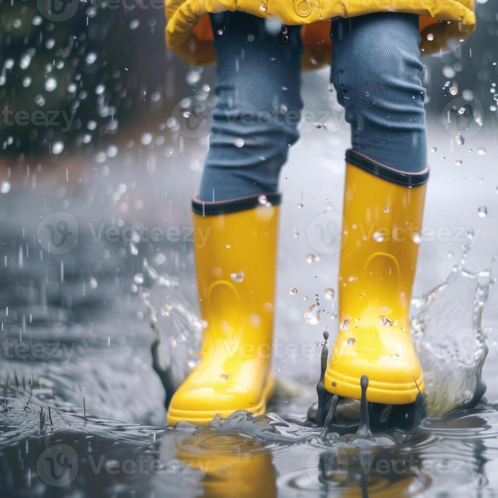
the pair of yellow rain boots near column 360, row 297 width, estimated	0.248 m.
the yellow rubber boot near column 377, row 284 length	0.231 m.
